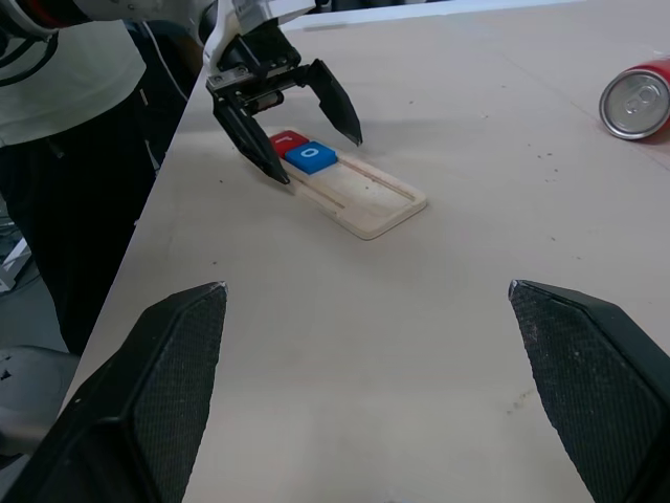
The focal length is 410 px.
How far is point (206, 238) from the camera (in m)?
0.267
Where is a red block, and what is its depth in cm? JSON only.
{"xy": [287, 140], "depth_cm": 34.8}
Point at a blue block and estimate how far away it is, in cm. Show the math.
Location: (312, 156)
Opposite edges: (294, 165), (330, 148)
Size in pixels = sqrt((330 - 294)^2 + (165 - 148)^2) = 40 px
Physical size: about 3.2 cm
Distance = focal length * physical size / size in pixels = 410 * 3.2 / 40 = 32.8 cm
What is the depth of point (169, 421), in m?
0.067
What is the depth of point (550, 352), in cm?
8.5
